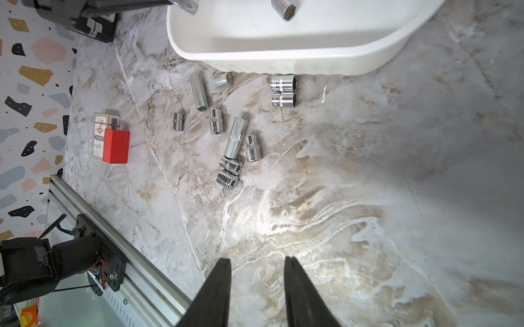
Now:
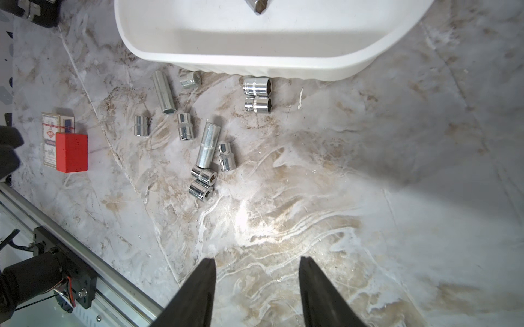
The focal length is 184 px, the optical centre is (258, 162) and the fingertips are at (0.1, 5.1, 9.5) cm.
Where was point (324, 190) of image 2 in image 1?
[346, 180]
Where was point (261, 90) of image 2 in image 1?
[287, 86]
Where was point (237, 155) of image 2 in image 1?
[262, 147]
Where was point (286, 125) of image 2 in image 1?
[309, 118]
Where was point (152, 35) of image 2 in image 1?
[194, 41]
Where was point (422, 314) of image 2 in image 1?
[452, 311]
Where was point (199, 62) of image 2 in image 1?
[234, 59]
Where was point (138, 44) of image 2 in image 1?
[183, 46]
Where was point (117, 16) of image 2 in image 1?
[167, 25]
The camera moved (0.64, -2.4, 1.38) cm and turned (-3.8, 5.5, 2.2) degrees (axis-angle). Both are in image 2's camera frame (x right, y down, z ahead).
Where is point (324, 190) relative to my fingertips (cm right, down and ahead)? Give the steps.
Same point in image 1: (346, 180)
Lens distortion: small
Without the rotation = (346, 180) rotated by (3.8, -5.5, -2.2) degrees = (325, 164)
Disparity in y = 164 - 190 = -26 px
Pixels from centre = 164 - 162 = 2 px
Depth = (focal length * move down - pixels from centre * move ahead) / disparity = (184 * (-2.4) - 2 * 1.38) / (-26) = (-441.6 - 2.76) / (-26) = -444.36 / (-26) = 17.1 cm
Right of the camera: about 6.2 cm
Down from the camera: about 2.4 cm
From the fingertips = (right, down, depth) - fingertips = (6.2, 2.4, 17.1) - (0.1, 5.1, 9.5) = (6.1, -2.7, 7.6) cm
Between the fingers? no
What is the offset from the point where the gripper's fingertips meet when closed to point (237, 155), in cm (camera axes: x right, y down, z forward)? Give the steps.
Same point in image 1: (262, 147)
Lens distortion: small
Without the rotation = (262, 147) rotated by (3.8, -5.5, -2.2) degrees = (243, 135)
Disparity in y = 135 - 155 = -20 px
Pixels from centre = 135 - 162 = -27 px
Depth = (focal length * move down - pixels from centre * move ahead) / disparity = (184 * (-2.4) - (-27) * 1.38) / (-20) = (-441.6 - (-37.26)) / (-20) = -404.34 / (-20) = 20.2 cm
Right of the camera = (x - centre x) * depth / focal length = (237 - 258) * 20.2 / 184 = -2.3 cm
Down from the camera = (y - centre y) * depth / focal length = (155 - 162) * 20.2 / 184 = -0.8 cm
From the fingertips = (right, down, depth) - fingertips = (-2.3, -0.8, 20.2) - (0.1, 5.1, 9.5) = (-2.4, -5.9, 10.7) cm
Between the fingers? no
